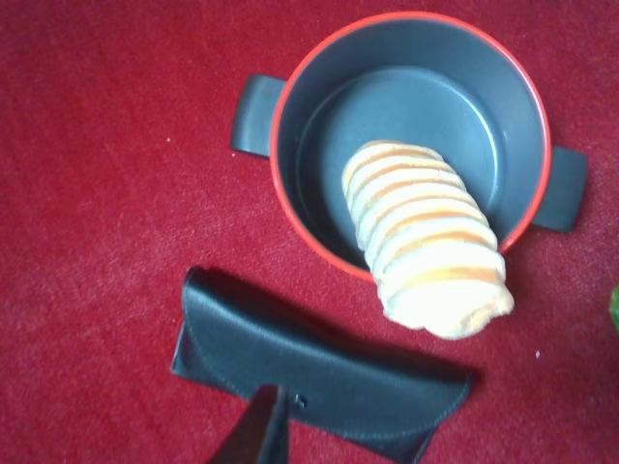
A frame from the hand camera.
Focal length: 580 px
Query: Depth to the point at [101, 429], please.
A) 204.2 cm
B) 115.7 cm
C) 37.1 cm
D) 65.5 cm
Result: C) 37.1 cm
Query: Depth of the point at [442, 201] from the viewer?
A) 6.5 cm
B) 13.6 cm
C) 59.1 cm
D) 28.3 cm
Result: D) 28.3 cm
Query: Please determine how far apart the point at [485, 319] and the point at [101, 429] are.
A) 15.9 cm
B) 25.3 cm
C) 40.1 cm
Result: B) 25.3 cm
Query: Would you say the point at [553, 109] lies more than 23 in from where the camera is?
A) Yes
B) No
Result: B) No
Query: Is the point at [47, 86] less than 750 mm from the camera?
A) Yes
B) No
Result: A) Yes
